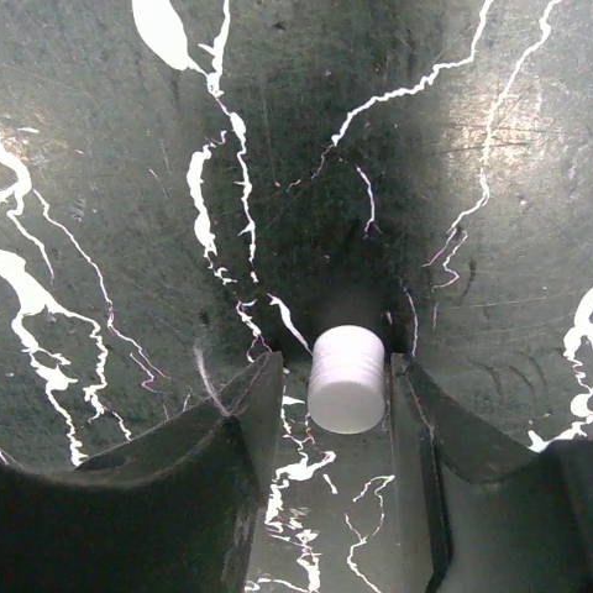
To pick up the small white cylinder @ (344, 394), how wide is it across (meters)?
Approximately 0.02 meters.
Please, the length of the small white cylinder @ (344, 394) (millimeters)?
It's 28 millimeters long.
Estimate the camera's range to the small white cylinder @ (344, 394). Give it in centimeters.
About 13 centimeters from the camera.
